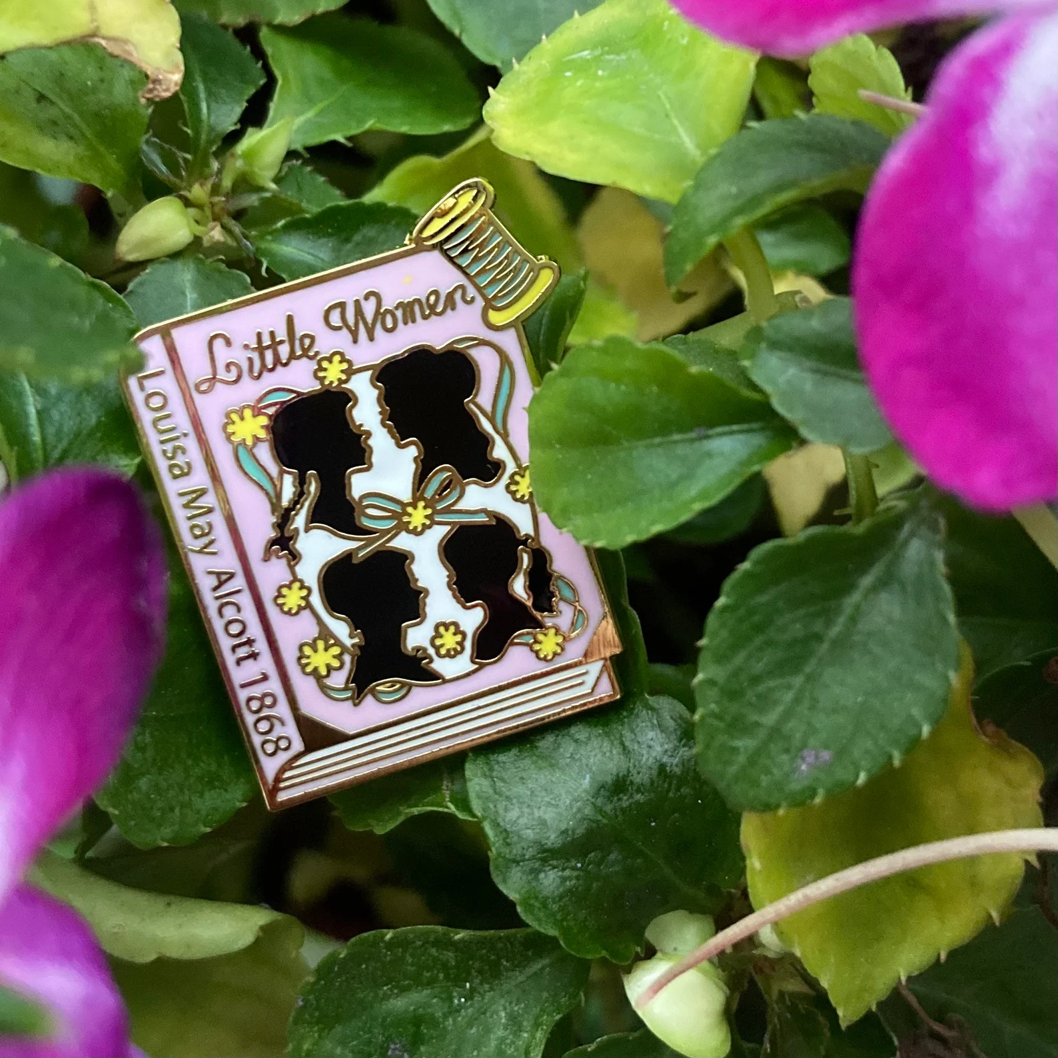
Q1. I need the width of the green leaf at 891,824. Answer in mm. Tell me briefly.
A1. Close to 19 millimeters.

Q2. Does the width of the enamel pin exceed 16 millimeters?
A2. yes

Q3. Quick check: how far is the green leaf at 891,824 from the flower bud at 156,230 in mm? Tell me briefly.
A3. About 62 millimeters, straight-line.

